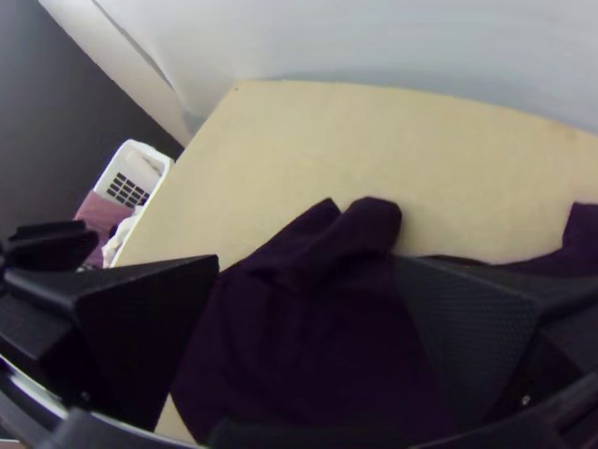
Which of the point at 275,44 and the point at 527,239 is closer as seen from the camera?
the point at 527,239

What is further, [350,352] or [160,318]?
[350,352]

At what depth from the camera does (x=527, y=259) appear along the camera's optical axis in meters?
0.20

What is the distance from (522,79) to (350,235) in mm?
284

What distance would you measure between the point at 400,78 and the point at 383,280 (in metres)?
0.28

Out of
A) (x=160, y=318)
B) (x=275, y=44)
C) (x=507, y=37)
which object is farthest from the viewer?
(x=275, y=44)

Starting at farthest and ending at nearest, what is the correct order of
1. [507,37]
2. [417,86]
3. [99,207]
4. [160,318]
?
[99,207] > [417,86] > [507,37] > [160,318]

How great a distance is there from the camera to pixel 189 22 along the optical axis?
428 mm

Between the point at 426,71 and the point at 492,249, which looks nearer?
the point at 492,249

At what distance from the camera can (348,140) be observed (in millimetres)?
344

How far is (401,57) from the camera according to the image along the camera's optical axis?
1.030 ft

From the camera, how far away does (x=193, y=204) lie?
433 millimetres

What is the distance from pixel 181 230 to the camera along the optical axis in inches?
16.59

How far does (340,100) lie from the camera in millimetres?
382

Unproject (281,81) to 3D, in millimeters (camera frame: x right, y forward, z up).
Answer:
(-33, 471, 256)

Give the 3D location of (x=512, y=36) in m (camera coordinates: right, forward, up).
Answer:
(0.234, 0.193, 0.197)

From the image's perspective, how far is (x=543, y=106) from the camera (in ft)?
0.78

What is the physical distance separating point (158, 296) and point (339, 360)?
219mm

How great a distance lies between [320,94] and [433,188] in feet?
0.79

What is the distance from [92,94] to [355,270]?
4.603 feet

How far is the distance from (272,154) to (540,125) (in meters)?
0.36

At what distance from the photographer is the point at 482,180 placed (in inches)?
9.63

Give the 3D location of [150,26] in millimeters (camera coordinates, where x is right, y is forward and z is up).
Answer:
(-361, 484, 452)
